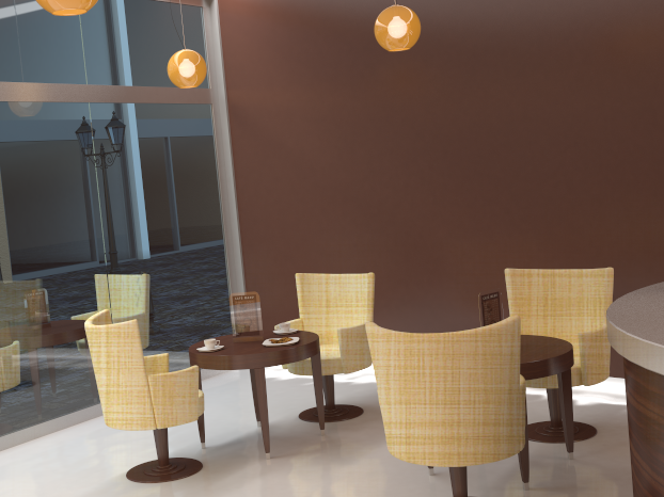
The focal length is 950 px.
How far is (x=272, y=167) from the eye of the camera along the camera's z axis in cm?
864

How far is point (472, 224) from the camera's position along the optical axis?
7.57 m

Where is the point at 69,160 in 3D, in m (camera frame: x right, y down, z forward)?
(-2.05, -0.69, 7.29)

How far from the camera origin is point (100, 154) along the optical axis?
7566 millimetres

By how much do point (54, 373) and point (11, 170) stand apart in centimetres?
158

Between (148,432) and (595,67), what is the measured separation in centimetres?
411

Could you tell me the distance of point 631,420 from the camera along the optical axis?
144 inches

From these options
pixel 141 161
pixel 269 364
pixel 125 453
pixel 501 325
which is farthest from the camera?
pixel 141 161

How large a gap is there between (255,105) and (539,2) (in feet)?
9.25

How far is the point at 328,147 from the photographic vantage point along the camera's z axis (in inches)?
326

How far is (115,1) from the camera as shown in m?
7.76

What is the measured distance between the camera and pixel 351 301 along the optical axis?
7125 millimetres

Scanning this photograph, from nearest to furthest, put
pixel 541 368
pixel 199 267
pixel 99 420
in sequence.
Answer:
pixel 541 368, pixel 99 420, pixel 199 267

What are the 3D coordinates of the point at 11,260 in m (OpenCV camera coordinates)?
(-2.34, 0.09, 6.79)

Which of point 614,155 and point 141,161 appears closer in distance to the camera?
point 614,155

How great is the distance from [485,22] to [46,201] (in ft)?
11.8

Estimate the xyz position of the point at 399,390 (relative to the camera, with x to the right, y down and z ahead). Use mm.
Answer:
(315, 666, 4467)

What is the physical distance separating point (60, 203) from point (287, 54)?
8.20ft

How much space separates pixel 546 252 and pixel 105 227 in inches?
136

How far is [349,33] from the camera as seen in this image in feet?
26.3

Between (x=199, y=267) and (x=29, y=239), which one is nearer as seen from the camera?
(x=29, y=239)

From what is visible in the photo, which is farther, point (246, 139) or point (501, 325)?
point (246, 139)

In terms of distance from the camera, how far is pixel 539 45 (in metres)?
7.02
